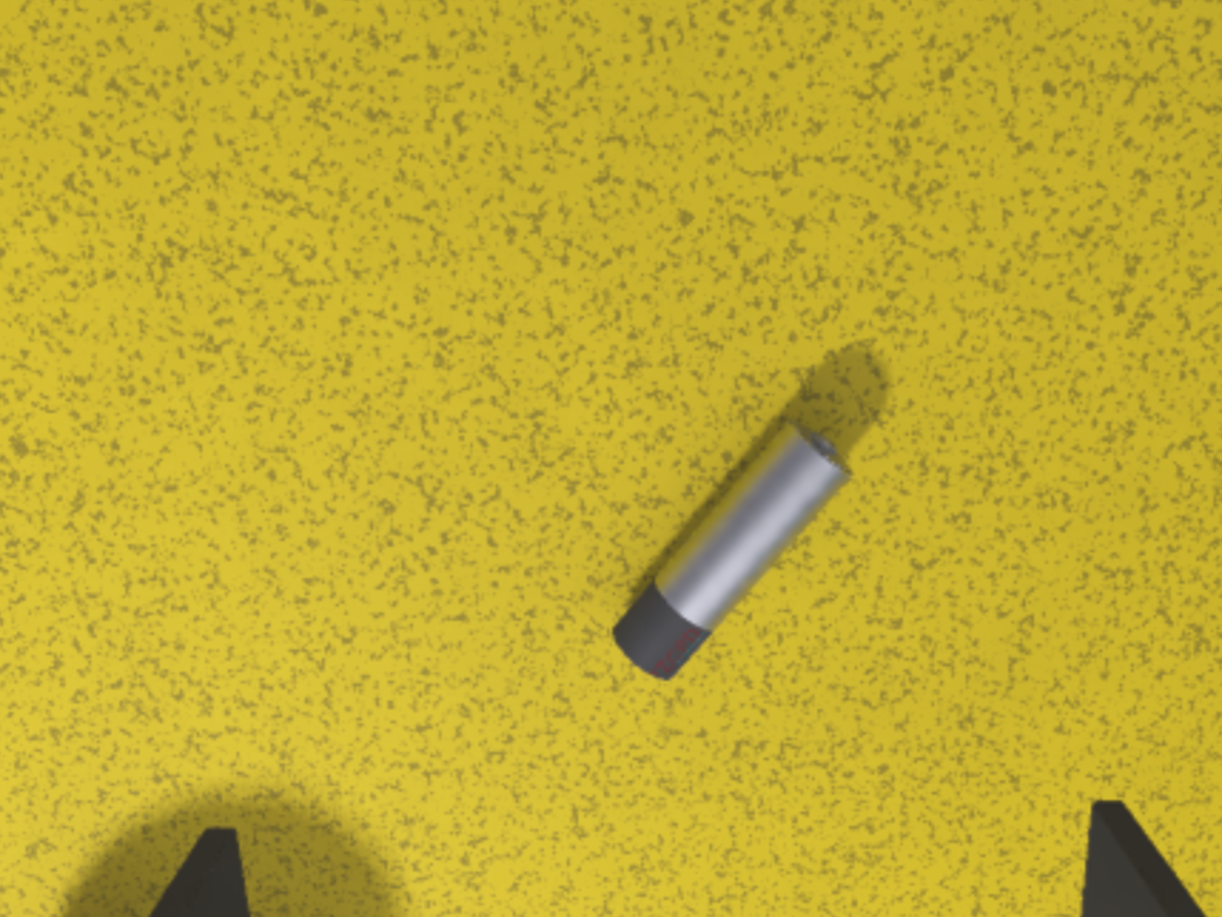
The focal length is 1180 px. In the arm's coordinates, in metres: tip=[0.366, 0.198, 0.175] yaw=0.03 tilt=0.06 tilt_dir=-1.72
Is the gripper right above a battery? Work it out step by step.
Battery: at (730, 551)
Spot straight below the gripper: (662, 515)
Gap right in the picture ≈ 0.011 m
Gap up in the picture ≈ -0.002 m
Picture right, in the arm's axes = (cos(yaw), sin(yaw)) = (cos(0.03), sin(0.03)) = (1.000, 0.030)
Picture up, in the arm's axes = (-sin(yaw), cos(yaw)) = (-0.030, 1.000)
Move = gap right * picture right + gap up * picture up = 0.011 * (1.000, 0.030) + (-0.002) * (-0.030, 1.000) = (0.011, -0.002) m
Target = tip + move = (0.366, 0.198) + (0.011, -0.002) = (0.377, 0.196) m
Length of the move = sqrt(0.011^2 + (-0.002)^2) = 0.011 m
Lined up (within 0.02 m)? 0.011 < 0.02, so yes
